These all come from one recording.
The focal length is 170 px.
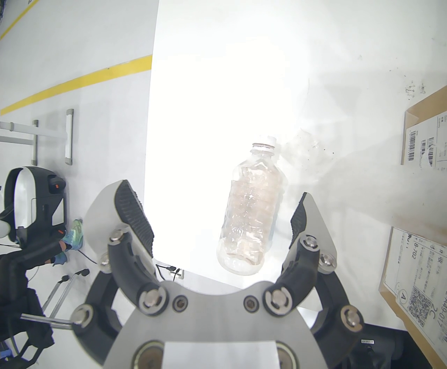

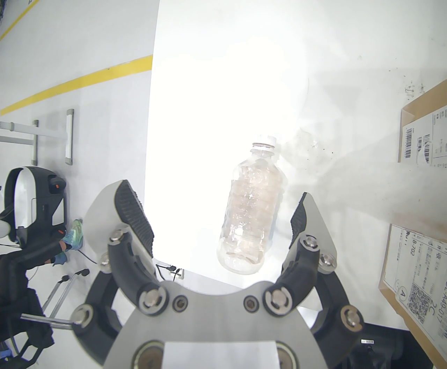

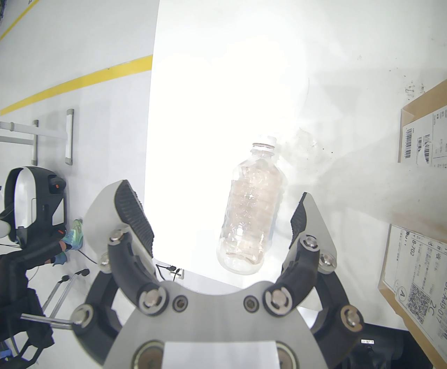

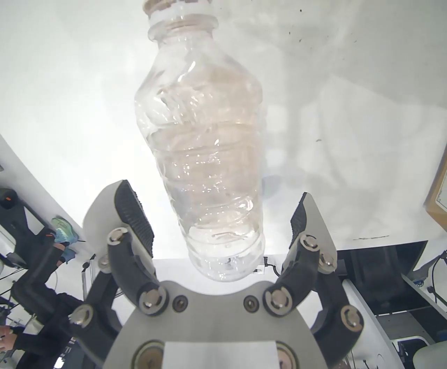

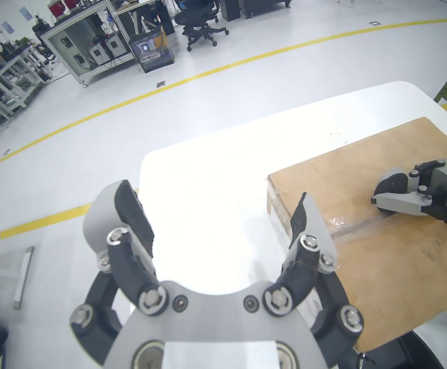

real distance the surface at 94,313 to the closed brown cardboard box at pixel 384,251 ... 28.3cm.
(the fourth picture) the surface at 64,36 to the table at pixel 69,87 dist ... 3.5cm.
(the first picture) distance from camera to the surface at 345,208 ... 21.7cm.
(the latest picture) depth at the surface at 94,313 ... 6.2cm.
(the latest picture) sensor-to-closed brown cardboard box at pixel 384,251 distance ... 18.8cm.
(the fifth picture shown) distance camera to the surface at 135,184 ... 139.0cm.
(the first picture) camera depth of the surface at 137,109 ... 111.1cm.
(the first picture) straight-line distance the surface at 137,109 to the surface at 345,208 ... 126.8cm.
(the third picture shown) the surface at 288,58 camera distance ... 23.3cm.
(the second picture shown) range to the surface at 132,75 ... 112.3cm.
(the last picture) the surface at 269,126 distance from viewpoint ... 54.6cm.
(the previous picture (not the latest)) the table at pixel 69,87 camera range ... 12.1cm.
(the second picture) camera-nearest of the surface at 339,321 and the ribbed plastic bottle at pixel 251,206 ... The surface at 339,321.
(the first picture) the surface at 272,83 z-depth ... 24.2cm.
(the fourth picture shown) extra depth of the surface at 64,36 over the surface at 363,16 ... 2.2cm.
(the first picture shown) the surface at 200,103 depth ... 28.5cm.
